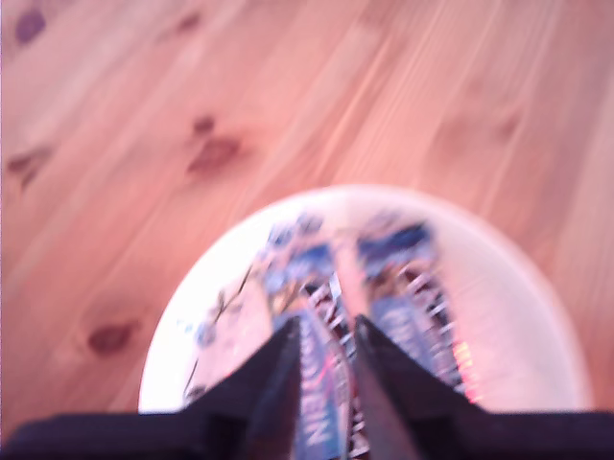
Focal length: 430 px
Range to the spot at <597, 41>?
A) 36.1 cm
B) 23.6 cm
A

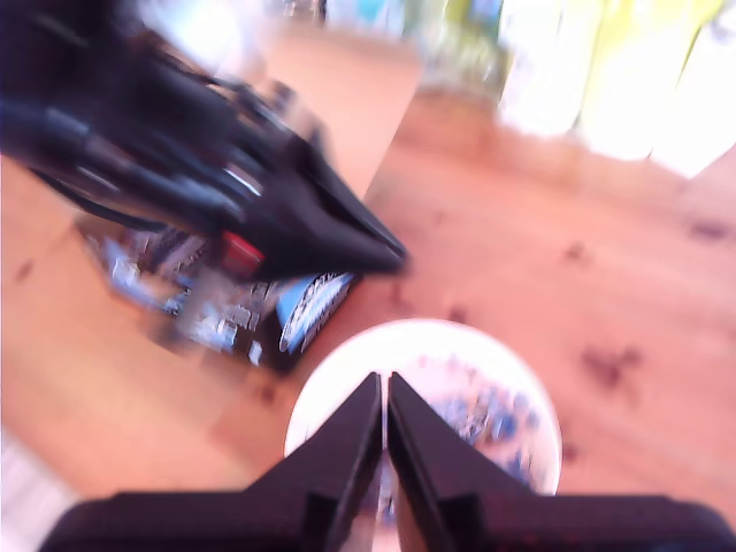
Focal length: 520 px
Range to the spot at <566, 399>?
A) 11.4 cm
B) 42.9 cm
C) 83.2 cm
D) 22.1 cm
B

